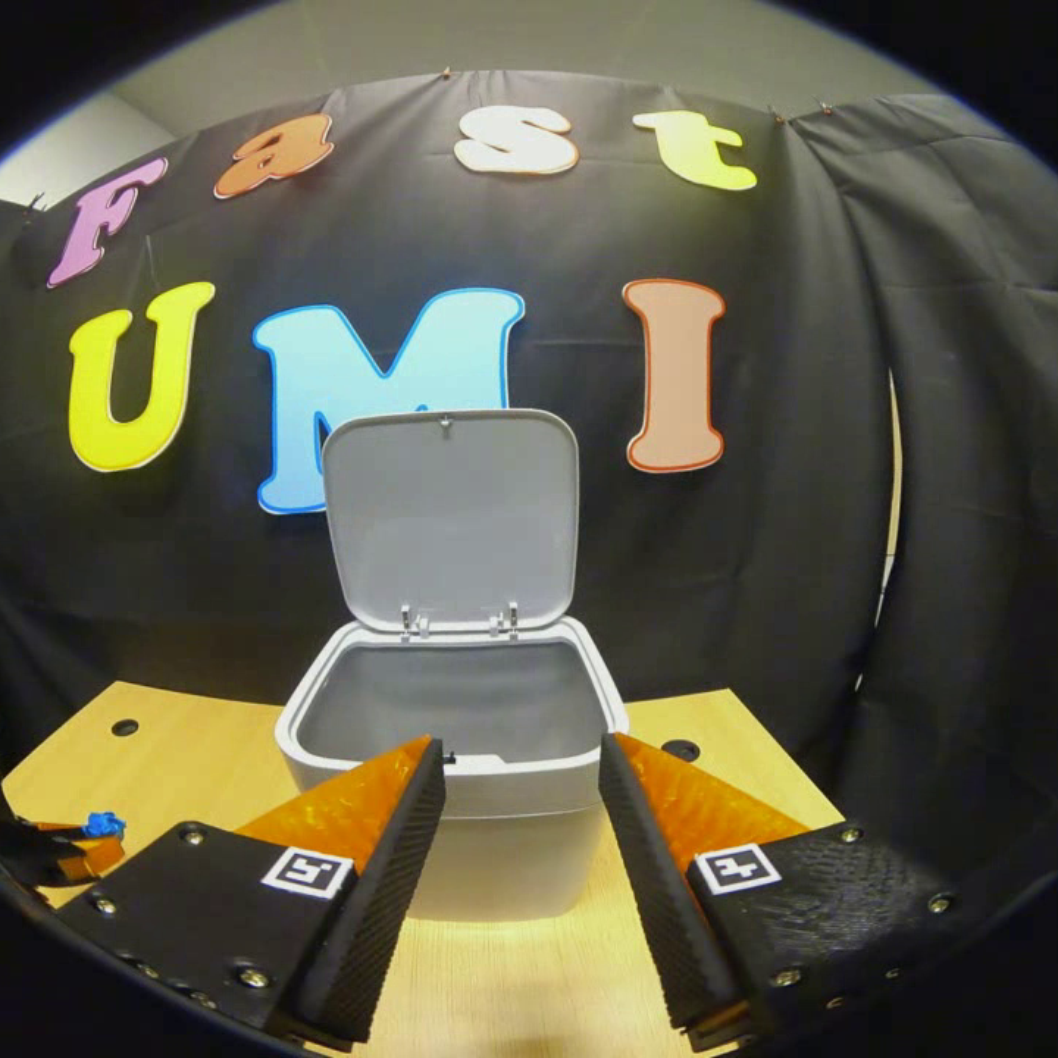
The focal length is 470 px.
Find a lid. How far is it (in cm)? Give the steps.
Position in the image: (453, 482)
Opposite edges: (329, 525), (577, 516)
Span in pixels = √((577 - 329)² + (525 - 516)²) = 248 px
Real span ≈ 19.4 cm
Distance from the camera = focal length × real span / span in pixels = 470 × 19.4 / 248 = 36.8 cm
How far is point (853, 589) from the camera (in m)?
0.588
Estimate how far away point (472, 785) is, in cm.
21.1
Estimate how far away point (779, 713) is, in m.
0.682
